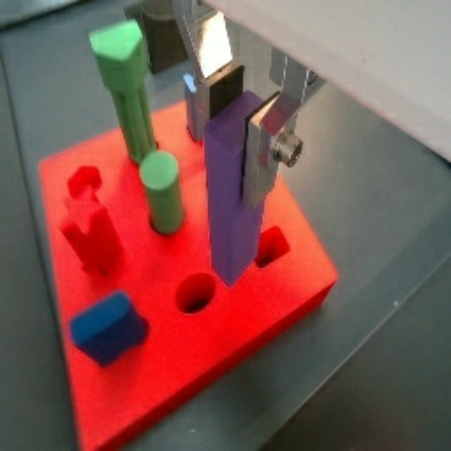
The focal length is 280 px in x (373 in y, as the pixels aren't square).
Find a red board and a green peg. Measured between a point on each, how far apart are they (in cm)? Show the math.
Red board: at (182, 353), depth ≈ 22.1 cm
Green peg: at (159, 173), depth ≈ 23.1 cm
Gap across the image ≈ 11.1 cm
Depth gap = 23.1 - 22.1 = 1.0 cm
Straight-line distance = √(gap across the image² + depth gap²) = √(11.1² + 1.0²) = 11.1 cm
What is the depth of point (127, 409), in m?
0.20
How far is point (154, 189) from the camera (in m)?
0.23
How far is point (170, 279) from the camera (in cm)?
24.7
